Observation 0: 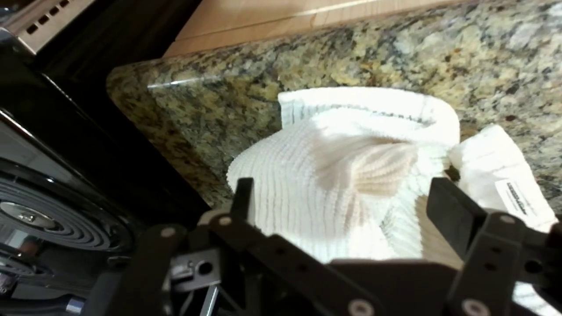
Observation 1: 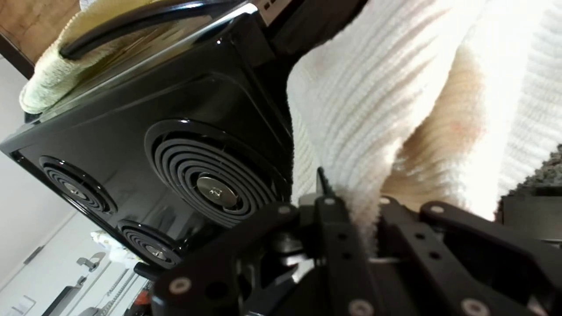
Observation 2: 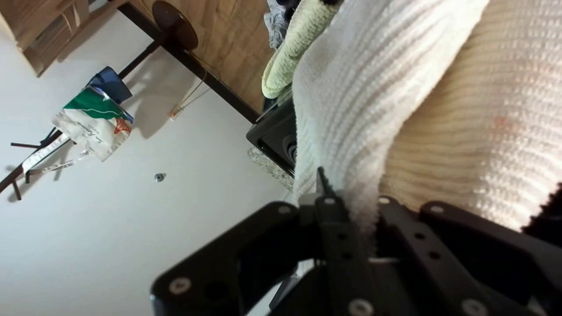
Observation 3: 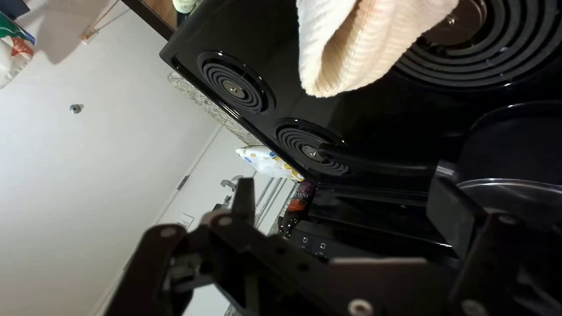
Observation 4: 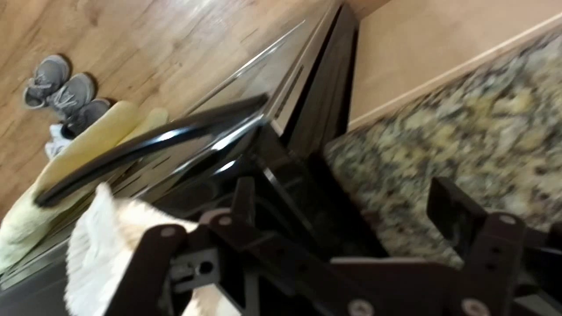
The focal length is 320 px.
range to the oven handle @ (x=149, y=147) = 0.36 m
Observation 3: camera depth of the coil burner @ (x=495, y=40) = 0.31 m
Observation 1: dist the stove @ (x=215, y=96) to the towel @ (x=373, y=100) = 0.21 m
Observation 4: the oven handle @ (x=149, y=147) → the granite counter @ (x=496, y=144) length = 0.33 m
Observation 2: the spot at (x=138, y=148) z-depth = 2.28 m
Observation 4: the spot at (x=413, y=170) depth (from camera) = 0.27 m
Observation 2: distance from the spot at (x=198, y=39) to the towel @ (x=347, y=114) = 2.45 m
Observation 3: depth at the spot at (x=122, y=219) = 2.26 m
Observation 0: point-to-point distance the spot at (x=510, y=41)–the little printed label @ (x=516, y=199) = 0.08 m
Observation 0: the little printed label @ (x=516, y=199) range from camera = 0.17 m
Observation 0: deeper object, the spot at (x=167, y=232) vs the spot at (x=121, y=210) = the spot at (x=121, y=210)
